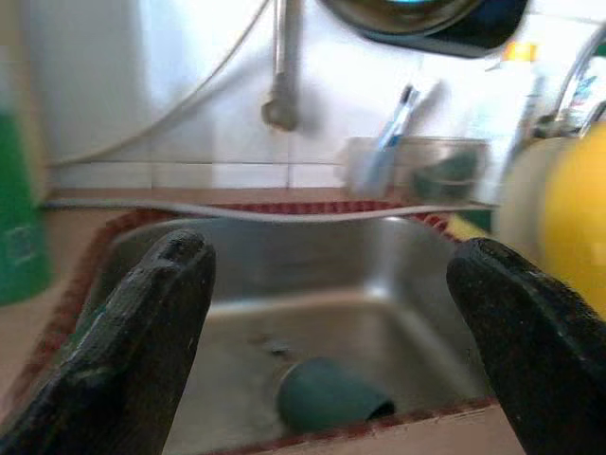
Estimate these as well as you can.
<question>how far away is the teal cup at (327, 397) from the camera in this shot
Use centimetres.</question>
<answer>35.3 cm</answer>
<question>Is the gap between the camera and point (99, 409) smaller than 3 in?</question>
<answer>Yes</answer>
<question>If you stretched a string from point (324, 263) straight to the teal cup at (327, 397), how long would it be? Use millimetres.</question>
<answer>215 mm</answer>
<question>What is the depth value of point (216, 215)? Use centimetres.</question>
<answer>46.5 cm</answer>
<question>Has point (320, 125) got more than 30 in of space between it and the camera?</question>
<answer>No</answer>
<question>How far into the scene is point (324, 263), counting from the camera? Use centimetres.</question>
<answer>54.0 cm</answer>
